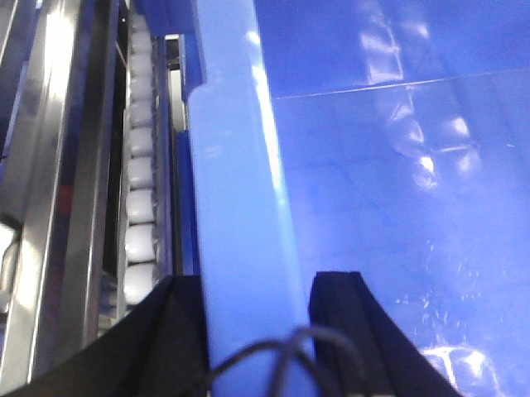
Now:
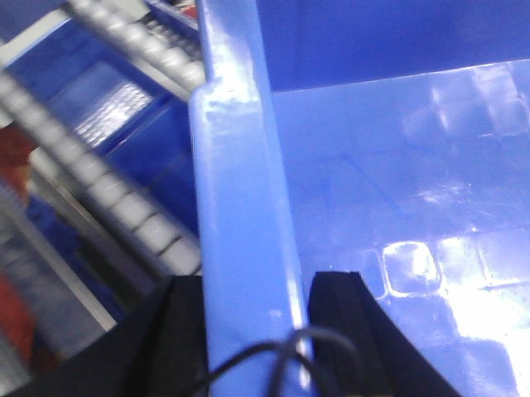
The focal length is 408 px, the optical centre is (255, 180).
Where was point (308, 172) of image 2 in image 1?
[329, 131]
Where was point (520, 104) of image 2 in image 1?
out of view
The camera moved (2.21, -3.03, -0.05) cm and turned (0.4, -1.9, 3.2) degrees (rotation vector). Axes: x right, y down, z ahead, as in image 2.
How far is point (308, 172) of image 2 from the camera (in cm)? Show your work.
Same point in image 1: (329, 131)
Lens distortion: small
Corrected for the turn = (329, 131) rotated by (-0.4, 1.9, -3.2) degrees = (340, 129)
Shift in y = 129 − 172 = -43 px
Pixels from centre = 129 − 180 = -51 px
Depth = (focal length × move down − pixels from centre × move ahead) / shift = (408 × (-3.03) − (-51) × (-0.05)) / (-43) = (-1236.24 − 2.55) / (-43) = -1238.79 / (-43) = 28.8 cm
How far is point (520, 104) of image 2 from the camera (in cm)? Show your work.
Same point in image 1: out of view, so can't triangulate
Depth by eye ≈ 30.2 cm
